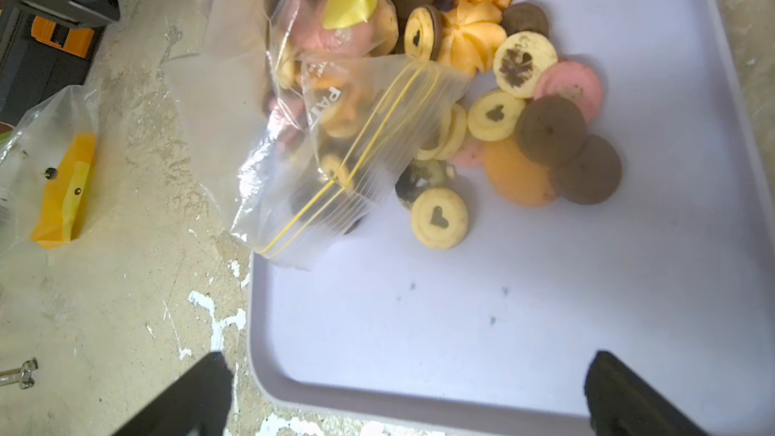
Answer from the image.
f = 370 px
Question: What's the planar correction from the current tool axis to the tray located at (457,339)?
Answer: Right: 2.5 cm, then down: 6.8 cm.

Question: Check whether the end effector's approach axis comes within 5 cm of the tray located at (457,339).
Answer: No.

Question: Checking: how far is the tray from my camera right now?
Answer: About 18.5 cm.

